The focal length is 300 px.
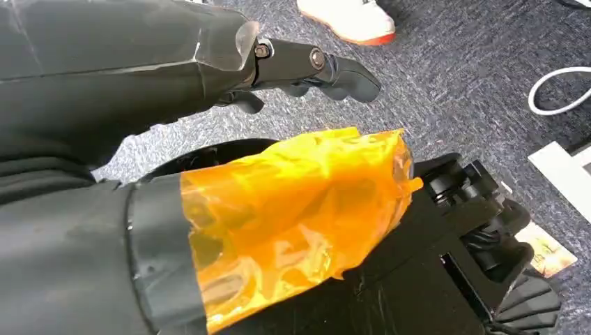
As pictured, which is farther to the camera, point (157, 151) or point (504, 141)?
point (157, 151)

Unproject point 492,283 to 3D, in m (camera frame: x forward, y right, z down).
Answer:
(0.142, 0.092, 0.055)

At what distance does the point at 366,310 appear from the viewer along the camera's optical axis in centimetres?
11.0

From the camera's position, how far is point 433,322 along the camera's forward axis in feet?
0.39

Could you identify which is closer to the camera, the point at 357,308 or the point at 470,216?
the point at 357,308

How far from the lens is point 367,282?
0.377 feet

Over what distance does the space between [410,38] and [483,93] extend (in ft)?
0.53

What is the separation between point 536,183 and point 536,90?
0.14 meters

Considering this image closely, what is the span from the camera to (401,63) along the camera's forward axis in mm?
544

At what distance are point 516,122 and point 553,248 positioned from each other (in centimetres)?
18.9

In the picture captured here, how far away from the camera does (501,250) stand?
172mm

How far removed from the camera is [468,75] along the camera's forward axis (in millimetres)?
484

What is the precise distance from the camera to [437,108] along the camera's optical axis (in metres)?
0.51

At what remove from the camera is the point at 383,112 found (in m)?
0.56

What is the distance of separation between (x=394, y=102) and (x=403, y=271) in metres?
0.47

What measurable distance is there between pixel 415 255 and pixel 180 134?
857 mm

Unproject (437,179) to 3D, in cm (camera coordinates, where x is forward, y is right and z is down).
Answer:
(19.4, 8.9, 0.7)

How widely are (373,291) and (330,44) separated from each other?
0.60m

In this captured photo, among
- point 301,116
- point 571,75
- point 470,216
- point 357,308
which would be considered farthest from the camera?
point 301,116

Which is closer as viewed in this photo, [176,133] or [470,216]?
[470,216]

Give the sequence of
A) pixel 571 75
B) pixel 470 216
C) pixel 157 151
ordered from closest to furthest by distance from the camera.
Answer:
pixel 470 216, pixel 571 75, pixel 157 151

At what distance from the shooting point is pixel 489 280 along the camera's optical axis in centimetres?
14.3

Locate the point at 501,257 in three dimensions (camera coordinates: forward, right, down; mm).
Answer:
(171, 116, 51)
